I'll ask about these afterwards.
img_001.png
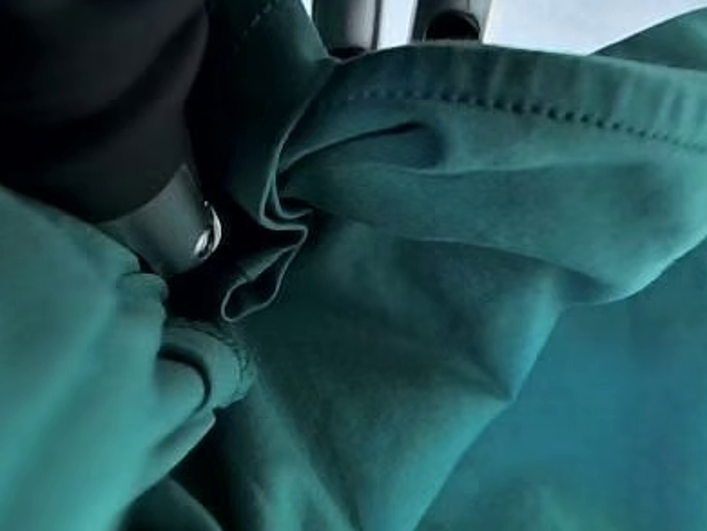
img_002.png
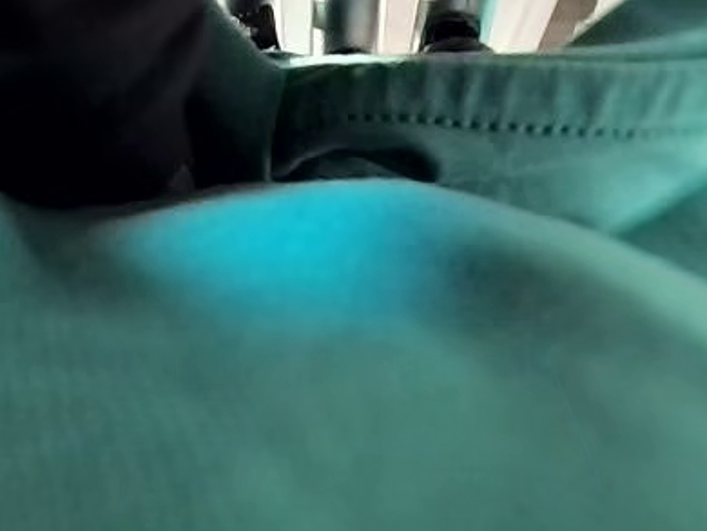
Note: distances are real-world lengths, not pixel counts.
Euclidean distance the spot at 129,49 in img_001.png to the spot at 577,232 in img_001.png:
8.1 centimetres.
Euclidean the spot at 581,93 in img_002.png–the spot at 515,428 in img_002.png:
5.1 centimetres.
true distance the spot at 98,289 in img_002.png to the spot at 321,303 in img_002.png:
2.6 centimetres.
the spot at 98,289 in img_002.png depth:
6.0 centimetres.
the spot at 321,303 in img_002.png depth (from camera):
6.9 centimetres.
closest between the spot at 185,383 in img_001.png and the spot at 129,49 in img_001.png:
The spot at 129,49 in img_001.png.
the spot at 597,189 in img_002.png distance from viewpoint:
9.7 centimetres.
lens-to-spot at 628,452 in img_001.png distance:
15.2 centimetres.
